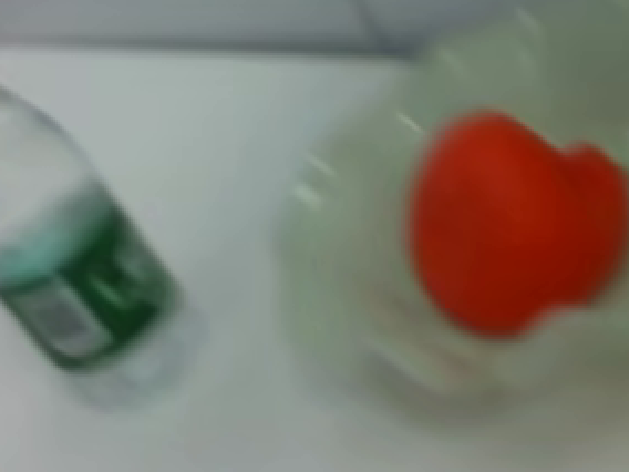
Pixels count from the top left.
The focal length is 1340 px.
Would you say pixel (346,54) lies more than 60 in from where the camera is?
no
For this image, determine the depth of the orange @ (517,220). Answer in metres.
0.457 m
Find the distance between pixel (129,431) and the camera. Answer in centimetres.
55.9 cm
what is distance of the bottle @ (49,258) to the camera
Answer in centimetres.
52.5 cm
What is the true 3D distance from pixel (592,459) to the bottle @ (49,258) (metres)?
0.221 m
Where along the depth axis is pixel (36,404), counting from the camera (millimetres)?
606 mm
